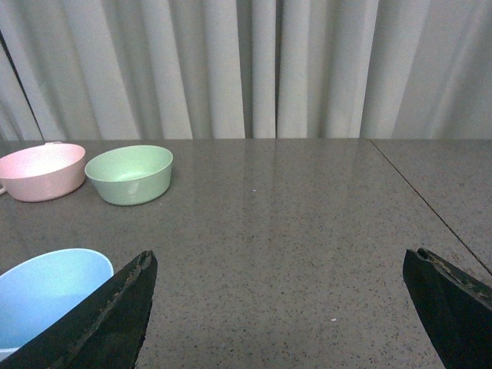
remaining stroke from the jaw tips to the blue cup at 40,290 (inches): 3.0
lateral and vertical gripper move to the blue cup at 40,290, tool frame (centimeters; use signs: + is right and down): [-15.7, 10.4]
